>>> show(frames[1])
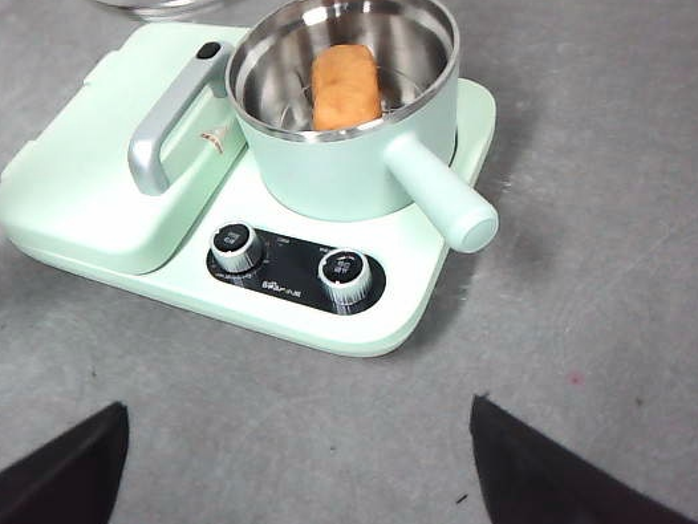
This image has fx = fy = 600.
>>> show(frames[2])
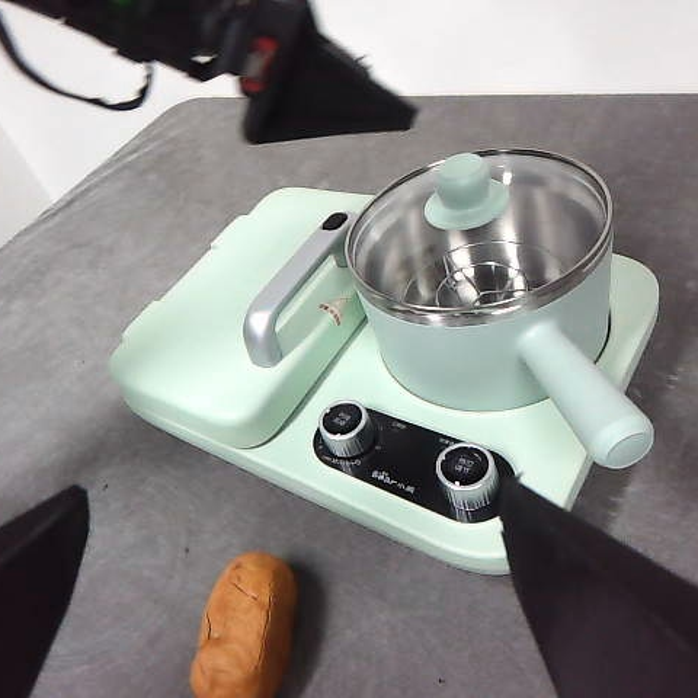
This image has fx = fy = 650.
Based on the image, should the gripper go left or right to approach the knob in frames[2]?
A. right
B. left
A
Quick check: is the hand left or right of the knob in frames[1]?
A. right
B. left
A
